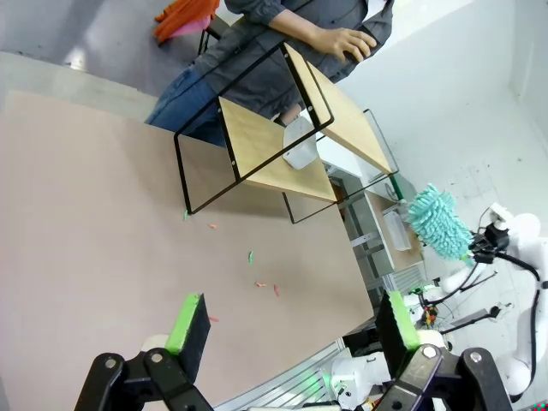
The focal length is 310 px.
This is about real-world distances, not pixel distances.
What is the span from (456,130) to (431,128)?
309mm

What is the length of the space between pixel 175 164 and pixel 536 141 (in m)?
3.709

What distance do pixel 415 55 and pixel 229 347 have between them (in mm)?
2423

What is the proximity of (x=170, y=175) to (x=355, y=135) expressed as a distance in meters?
0.399

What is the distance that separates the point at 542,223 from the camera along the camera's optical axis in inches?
95.88

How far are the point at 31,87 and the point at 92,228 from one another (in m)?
1.246

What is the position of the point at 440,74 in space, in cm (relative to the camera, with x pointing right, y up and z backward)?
(149.6, 122.2, -232.7)

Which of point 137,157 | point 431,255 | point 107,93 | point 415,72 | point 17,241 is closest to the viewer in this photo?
point 17,241

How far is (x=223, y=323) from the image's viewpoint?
588 mm

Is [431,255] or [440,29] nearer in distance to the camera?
[440,29]

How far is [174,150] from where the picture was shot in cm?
68.3

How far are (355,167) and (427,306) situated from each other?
1.099m

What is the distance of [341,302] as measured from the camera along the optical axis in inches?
38.89

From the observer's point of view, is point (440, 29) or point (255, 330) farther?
point (440, 29)

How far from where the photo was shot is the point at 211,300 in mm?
591

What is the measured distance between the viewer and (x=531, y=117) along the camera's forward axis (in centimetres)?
254.2

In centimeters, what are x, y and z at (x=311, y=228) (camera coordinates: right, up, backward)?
(12.5, -6.1, -103.8)

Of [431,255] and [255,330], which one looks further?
[431,255]

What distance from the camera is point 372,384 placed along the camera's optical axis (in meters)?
0.937

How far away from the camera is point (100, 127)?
0.538 metres

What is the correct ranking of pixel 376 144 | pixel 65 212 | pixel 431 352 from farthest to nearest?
pixel 376 144
pixel 65 212
pixel 431 352

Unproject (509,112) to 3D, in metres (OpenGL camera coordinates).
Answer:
(2.694, 1.118, -2.708)

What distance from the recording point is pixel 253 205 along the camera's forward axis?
2.745 ft
